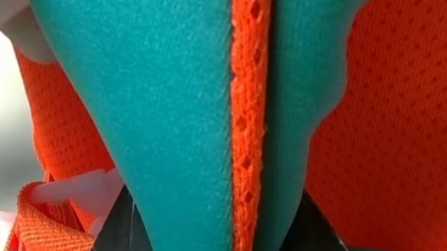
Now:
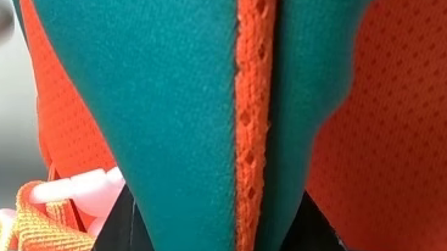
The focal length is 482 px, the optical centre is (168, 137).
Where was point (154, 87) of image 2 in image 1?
[151, 87]
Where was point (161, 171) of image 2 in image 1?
[160, 171]
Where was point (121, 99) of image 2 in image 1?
[118, 99]
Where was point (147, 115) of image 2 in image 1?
[145, 115]
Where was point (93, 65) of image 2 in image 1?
[90, 65]
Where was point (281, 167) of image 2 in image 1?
[281, 166]
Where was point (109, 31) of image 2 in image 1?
[105, 31]
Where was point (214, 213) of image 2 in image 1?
[214, 213]
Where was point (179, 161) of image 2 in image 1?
[178, 161]
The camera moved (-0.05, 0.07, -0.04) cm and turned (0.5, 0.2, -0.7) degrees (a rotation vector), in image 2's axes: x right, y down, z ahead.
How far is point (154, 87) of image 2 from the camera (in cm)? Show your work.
Same point in image 1: (151, 87)
Lens distortion: small
Corrected for the turn = (151, 87) rotated by (-0.5, -0.2, 0.7) degrees = (150, 91)
Shift in x = 150 - 154 = -4 px, too small to triangulate
Estimated depth ~ 7.6 cm
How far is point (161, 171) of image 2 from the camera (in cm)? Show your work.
Same point in image 1: (160, 171)
Lens distortion: small
Corrected for the turn = (160, 171) rotated by (-0.5, -0.2, 0.7) degrees = (158, 175)
Shift in y = 175 - 171 = 4 px, too small to triangulate
Estimated depth ~ 7.9 cm
